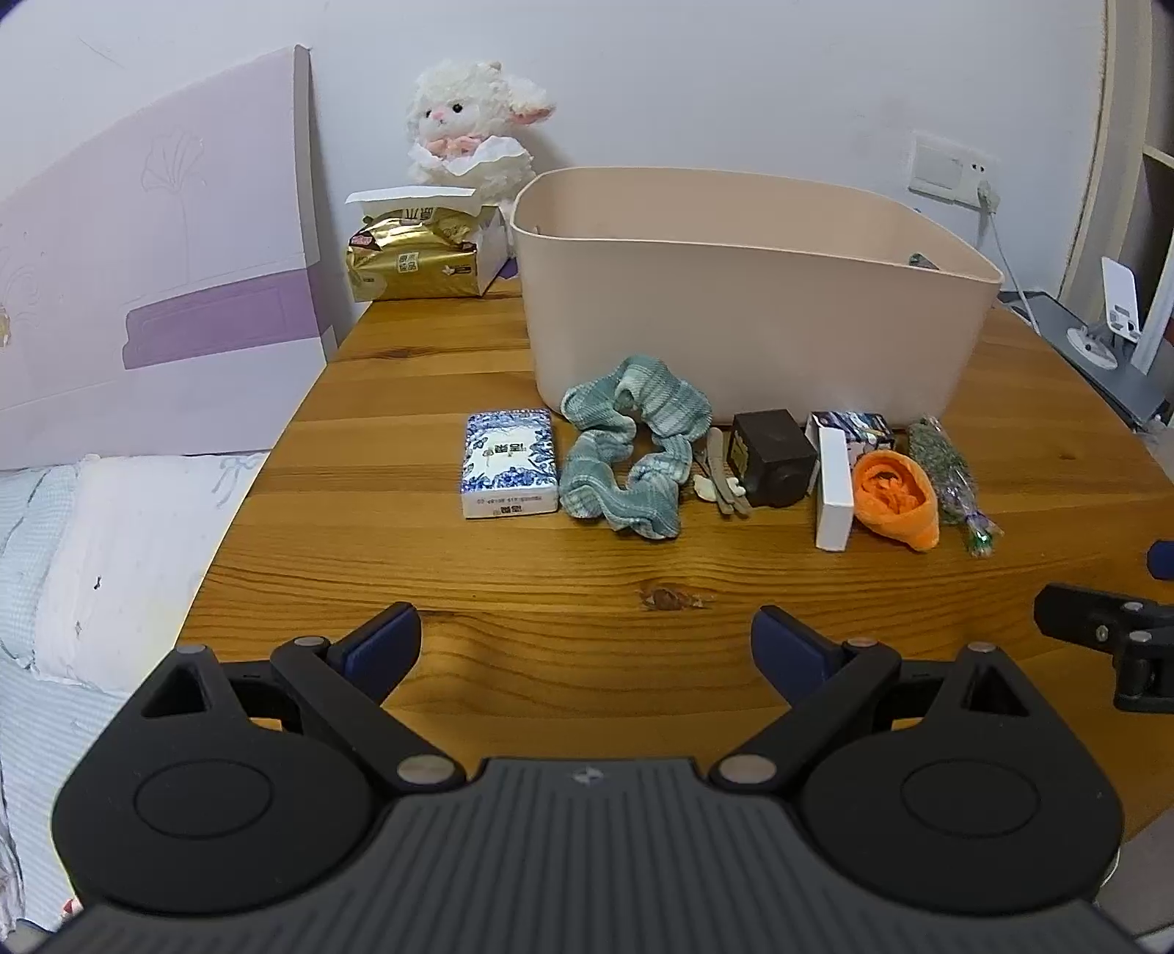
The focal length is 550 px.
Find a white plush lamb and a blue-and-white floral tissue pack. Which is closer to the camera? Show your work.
White plush lamb: pixel (467, 107), depth ≈ 46.6 cm
Blue-and-white floral tissue pack: pixel (507, 475), depth ≈ 27.1 cm
Depths: 27.1 < 46.6
Closer: blue-and-white floral tissue pack
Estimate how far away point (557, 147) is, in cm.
59.8
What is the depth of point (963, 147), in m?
0.552
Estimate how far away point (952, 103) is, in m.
0.511
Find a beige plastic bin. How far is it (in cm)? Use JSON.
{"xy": [776, 293], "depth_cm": 25.1}
